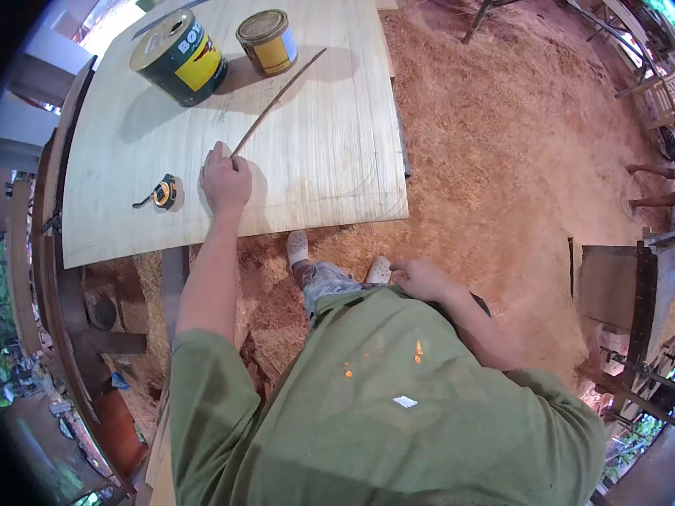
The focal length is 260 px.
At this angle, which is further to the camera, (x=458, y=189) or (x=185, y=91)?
(x=458, y=189)

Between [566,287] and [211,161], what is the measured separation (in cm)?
184.4

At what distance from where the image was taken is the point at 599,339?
90.8 cm

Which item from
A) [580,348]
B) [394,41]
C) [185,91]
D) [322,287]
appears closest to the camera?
[185,91]

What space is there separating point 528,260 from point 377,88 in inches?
51.97

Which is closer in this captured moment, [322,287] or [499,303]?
[322,287]

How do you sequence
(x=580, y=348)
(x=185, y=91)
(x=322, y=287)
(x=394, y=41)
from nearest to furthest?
1. (x=185, y=91)
2. (x=322, y=287)
3. (x=580, y=348)
4. (x=394, y=41)

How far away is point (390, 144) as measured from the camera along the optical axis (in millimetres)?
453

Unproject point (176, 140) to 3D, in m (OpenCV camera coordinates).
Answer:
(-0.385, -0.259, 0.482)

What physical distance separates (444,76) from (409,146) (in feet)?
1.928

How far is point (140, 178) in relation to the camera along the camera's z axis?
0.494 metres

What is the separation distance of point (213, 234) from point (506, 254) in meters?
1.411

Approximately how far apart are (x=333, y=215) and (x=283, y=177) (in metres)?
0.122

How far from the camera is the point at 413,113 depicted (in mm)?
1281

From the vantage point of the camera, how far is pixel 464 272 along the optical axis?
1254 millimetres

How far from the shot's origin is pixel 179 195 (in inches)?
19.35

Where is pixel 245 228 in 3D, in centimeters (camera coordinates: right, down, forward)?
(-17.8, -4.6, 47.6)

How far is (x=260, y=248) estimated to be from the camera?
138.0 centimetres

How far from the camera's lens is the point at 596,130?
1.038m

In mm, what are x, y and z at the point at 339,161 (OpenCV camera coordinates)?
(1, -170, 462)

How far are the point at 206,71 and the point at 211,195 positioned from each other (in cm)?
29.5

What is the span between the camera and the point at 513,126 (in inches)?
47.43

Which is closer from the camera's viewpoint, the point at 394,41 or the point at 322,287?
the point at 322,287
